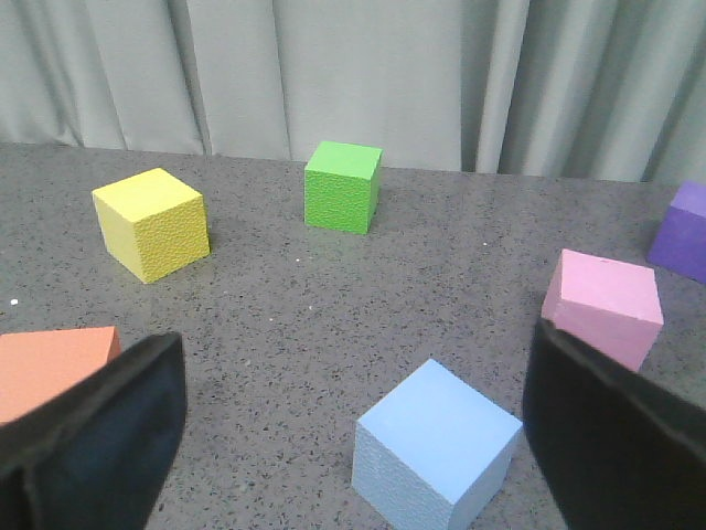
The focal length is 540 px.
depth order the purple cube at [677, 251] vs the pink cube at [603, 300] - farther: the purple cube
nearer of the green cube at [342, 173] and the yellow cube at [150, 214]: the yellow cube
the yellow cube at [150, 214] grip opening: 9 cm
